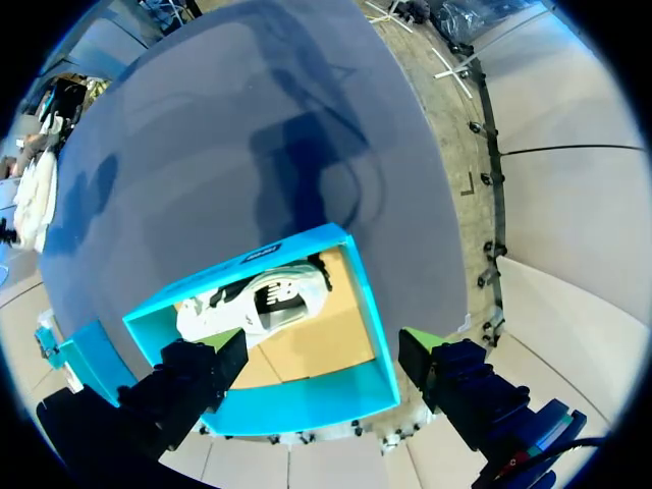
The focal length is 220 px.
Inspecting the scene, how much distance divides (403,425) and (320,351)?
7.349 ft

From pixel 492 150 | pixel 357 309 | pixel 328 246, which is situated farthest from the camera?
pixel 492 150

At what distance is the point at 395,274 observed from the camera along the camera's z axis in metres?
0.376

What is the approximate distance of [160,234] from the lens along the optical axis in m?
0.331

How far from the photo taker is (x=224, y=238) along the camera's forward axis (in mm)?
342

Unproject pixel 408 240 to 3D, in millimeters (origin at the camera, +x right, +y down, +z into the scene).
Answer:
(149, -15, 364)

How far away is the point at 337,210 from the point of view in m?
0.345

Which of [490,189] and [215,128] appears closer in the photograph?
[215,128]

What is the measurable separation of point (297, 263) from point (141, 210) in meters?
0.351

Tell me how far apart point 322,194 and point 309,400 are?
1.256ft

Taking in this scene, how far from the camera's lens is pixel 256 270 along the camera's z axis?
0.700 feet

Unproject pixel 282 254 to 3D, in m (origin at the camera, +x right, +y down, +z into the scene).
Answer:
(-0.044, 0.005, 0.226)

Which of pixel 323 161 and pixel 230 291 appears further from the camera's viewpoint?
pixel 323 161

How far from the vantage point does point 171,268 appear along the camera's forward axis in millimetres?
346

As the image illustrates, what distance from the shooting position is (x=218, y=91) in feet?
0.930

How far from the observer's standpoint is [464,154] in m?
1.076

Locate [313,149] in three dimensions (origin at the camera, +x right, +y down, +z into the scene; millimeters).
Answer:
(-18, -162, 323)

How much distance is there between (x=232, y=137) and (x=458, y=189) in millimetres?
1299

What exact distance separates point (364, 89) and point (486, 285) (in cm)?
152.3

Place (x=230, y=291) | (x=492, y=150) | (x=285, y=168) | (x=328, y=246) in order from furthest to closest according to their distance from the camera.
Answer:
(x=492, y=150)
(x=285, y=168)
(x=230, y=291)
(x=328, y=246)

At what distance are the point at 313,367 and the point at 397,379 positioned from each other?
141.7cm

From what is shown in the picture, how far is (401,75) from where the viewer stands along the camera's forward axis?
0.979ft
